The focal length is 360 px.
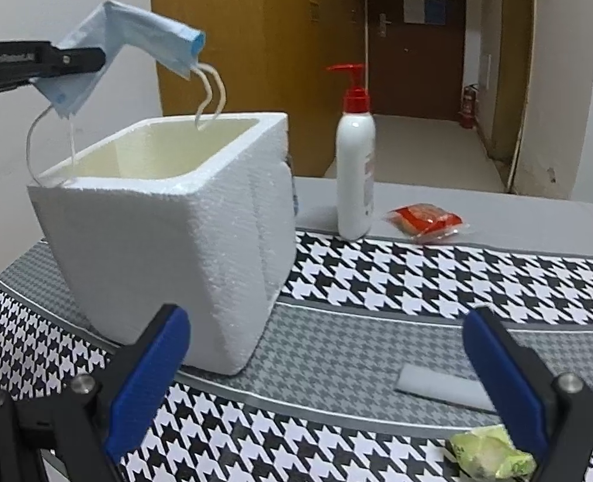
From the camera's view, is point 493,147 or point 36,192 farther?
point 493,147

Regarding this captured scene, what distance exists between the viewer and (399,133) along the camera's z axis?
10.293ft

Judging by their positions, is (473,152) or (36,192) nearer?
(36,192)

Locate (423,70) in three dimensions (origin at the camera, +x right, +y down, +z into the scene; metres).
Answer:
(1.325, -1.782, 3.292)

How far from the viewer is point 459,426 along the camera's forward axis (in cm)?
21.4

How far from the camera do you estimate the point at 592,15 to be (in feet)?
2.44

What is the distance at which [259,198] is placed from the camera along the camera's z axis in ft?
0.89

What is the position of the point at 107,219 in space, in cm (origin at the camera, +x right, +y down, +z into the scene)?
(-12.3, -1.1, 20.9)

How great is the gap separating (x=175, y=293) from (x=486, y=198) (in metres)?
0.46

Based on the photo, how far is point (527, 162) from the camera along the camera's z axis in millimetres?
1643

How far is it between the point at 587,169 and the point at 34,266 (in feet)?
5.29

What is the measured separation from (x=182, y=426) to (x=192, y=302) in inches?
4.00

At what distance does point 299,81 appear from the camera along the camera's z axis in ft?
5.67

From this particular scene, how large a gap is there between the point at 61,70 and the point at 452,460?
363 mm

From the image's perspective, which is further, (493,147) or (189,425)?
(493,147)

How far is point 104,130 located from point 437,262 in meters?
1.41

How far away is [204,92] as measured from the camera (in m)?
1.49

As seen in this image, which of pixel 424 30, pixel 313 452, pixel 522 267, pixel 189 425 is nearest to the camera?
pixel 313 452

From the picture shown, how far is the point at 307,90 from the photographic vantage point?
1.85 m

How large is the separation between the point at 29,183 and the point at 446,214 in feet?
1.41

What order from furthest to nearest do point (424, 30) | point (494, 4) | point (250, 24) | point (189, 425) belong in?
point (424, 30), point (494, 4), point (250, 24), point (189, 425)

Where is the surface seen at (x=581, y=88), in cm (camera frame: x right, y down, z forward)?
(106.8, -55.5, 93.9)

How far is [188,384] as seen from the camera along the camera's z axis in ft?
0.88
